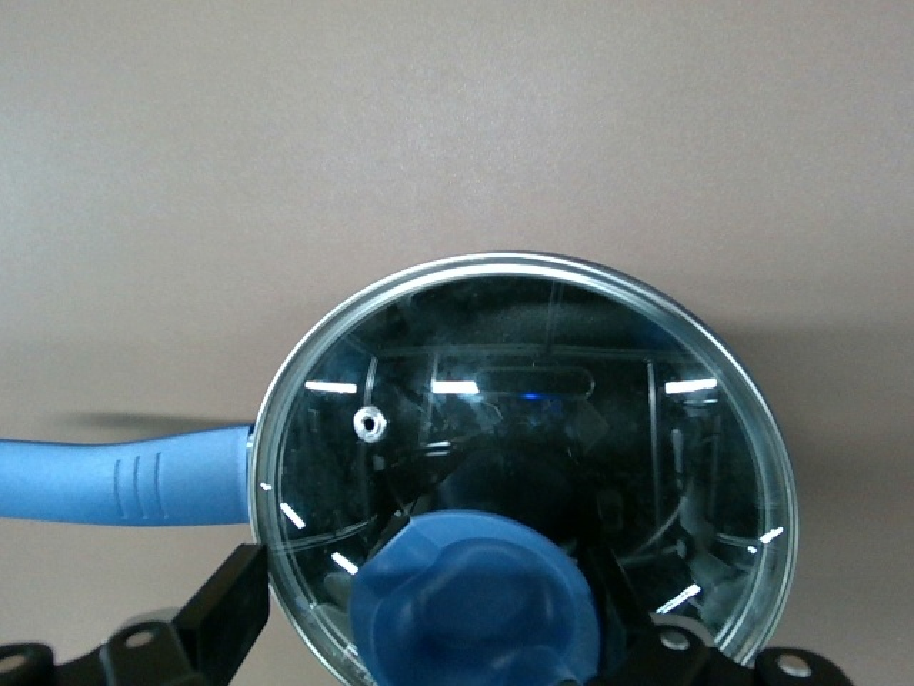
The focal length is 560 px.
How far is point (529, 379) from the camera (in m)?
0.159
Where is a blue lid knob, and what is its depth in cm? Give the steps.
Location: (480, 600)
Endpoints: (350, 597), (593, 597)
Apparent size = 593 − 350 = 243 px
Real size ≈ 5.6 cm
Distance = focal length × real size / apparent size = 560 × 5.6 / 243 = 12.9 cm
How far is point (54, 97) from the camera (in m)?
0.264
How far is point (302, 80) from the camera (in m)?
0.243
